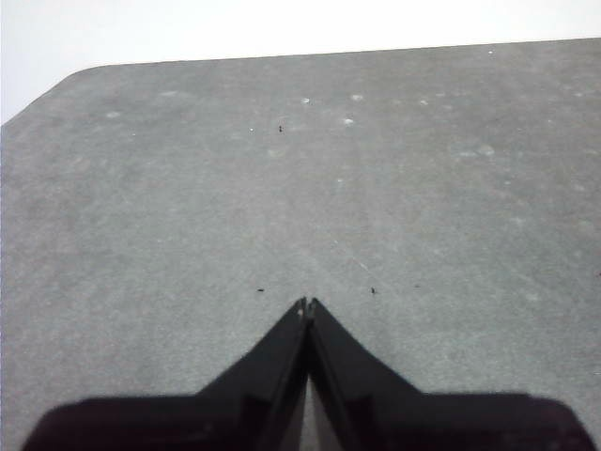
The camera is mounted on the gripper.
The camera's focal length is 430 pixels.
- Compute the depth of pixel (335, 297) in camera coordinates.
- ~27.1 centimeters.
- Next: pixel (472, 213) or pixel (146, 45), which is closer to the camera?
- Pixel (472, 213).
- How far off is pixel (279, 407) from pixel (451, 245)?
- ~24.8 centimeters.
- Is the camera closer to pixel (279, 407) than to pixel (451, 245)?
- Yes.
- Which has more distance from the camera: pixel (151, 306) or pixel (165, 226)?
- Pixel (165, 226).
